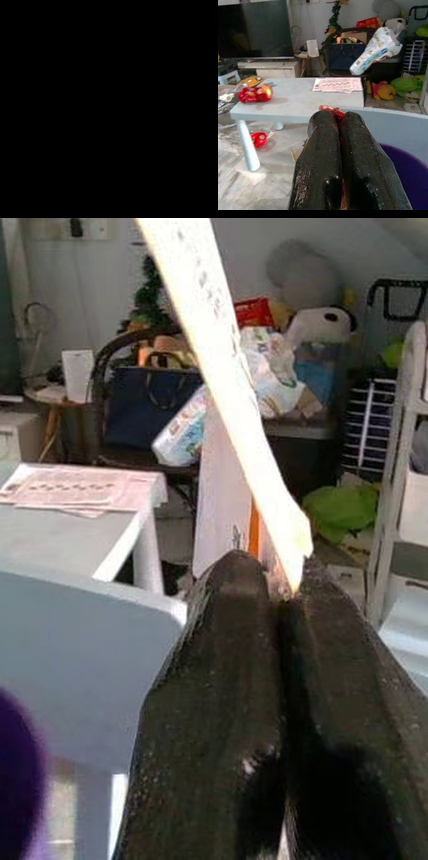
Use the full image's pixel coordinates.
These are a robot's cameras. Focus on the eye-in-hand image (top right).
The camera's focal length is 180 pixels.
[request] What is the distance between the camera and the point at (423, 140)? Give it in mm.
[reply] 544 mm
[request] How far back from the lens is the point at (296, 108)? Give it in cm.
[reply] 94.8 cm
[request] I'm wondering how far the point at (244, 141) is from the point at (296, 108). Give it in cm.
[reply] 40.0 cm
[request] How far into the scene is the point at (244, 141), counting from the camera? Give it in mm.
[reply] 1057 mm
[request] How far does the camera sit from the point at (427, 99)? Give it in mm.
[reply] 1449 mm
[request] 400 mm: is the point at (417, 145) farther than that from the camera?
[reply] yes
